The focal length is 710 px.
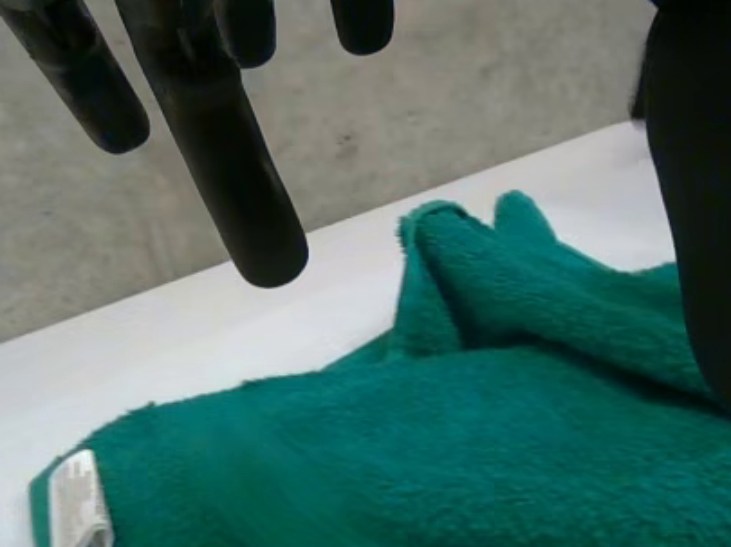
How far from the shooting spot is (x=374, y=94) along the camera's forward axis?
72.5cm

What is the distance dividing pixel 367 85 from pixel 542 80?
0.25 metres

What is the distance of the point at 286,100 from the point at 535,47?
328mm

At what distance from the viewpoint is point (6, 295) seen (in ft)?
1.87

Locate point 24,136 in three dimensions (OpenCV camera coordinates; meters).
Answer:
(-0.264, -0.106, 0.559)

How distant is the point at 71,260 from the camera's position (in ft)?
1.95

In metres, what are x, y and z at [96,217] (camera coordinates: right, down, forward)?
(-0.225, -0.046, 0.600)

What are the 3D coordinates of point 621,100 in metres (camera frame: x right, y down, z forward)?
(0.336, -0.227, 0.933)

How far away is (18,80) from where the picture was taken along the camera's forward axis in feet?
1.80

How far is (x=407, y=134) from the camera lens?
2.478 ft

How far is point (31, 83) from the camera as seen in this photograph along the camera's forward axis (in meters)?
0.55

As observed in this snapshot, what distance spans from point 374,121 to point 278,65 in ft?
0.39

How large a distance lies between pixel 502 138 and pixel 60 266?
19.69 inches

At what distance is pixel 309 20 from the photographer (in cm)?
66.9

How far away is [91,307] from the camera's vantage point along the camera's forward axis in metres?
0.60

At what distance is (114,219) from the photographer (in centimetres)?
60.8
